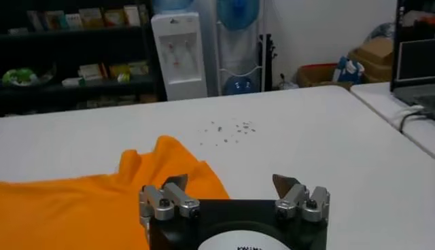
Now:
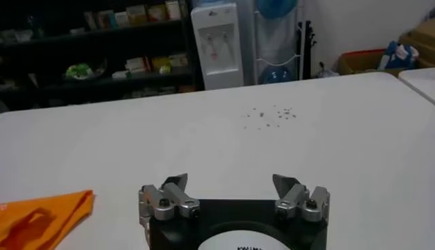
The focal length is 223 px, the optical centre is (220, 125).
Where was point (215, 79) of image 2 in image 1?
[178, 88]
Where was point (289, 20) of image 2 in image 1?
[251, 32]
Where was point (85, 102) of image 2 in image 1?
[29, 111]
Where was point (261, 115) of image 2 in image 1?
[219, 129]
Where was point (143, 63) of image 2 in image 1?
[99, 70]
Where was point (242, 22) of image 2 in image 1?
[205, 32]
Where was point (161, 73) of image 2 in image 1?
[119, 81]
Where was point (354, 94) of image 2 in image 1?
[312, 107]
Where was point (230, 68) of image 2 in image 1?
[193, 77]
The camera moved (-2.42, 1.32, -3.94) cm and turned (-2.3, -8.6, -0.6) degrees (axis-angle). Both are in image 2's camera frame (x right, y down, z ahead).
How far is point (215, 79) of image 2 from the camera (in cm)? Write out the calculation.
In image 1: (178, 88)
Lens distortion: small
Corrected for the turn = (178, 88) rotated by (2.3, 8.6, 0.6) degrees = (212, 79)
Disparity in x = 212 − 215 = -3 px, too small to triangulate
Depth by eye ≈ 166.5 cm
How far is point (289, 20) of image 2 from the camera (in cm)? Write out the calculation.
In image 1: (251, 32)
Lens distortion: small
Corrected for the turn = (251, 32) rotated by (2.3, 8.6, 0.6) degrees = (288, 18)
Disparity in y = 18 − 20 = -2 px, too small to triangulate
Depth by eye ≈ 176.5 cm
